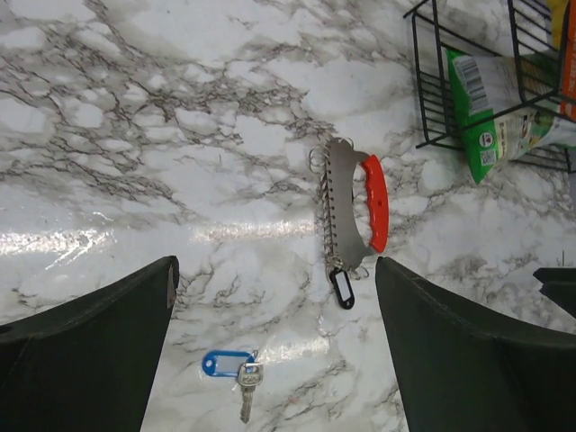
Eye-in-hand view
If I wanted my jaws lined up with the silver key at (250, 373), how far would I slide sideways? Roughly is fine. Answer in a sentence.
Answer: Compared with the fingertips, the silver key at (250, 373) sits off to the side by 3 cm to the left.
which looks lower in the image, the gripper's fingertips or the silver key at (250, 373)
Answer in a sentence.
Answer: The silver key at (250, 373) is lower in the image.
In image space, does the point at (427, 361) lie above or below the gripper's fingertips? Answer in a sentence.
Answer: In the camera image, the point at (427, 361) is below the gripper's fingertips.
